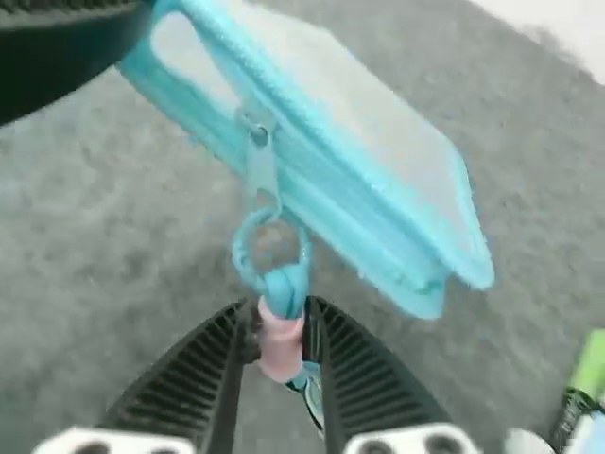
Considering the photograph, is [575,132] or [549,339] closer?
[549,339]

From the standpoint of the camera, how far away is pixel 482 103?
0.316 m

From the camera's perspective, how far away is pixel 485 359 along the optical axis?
22.7cm

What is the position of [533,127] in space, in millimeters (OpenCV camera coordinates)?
(162, -73, 313)

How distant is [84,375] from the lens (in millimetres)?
193

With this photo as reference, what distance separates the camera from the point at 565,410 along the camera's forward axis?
21.8 centimetres

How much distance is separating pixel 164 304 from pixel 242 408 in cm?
6.3

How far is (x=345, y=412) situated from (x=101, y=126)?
0.236 metres

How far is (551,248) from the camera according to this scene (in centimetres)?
26.7

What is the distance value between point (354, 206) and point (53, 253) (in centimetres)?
16.6

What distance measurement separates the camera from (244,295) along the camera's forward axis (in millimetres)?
221

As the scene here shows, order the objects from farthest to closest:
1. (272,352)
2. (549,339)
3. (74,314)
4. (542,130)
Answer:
(542,130) → (549,339) → (74,314) → (272,352)

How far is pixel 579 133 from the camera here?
31.8 centimetres

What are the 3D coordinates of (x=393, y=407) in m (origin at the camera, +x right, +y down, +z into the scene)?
(0.016, 0.035, 0.083)

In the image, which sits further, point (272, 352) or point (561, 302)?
point (561, 302)

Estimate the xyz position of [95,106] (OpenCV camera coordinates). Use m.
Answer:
(-0.131, -0.073, 0.260)

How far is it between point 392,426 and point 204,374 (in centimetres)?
4.0

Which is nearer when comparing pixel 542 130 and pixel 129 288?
pixel 129 288

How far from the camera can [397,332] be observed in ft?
0.740

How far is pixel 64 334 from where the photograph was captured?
200mm

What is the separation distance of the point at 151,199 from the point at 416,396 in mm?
194

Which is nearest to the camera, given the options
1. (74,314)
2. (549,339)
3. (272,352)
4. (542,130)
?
(272,352)

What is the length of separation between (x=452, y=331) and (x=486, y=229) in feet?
0.238
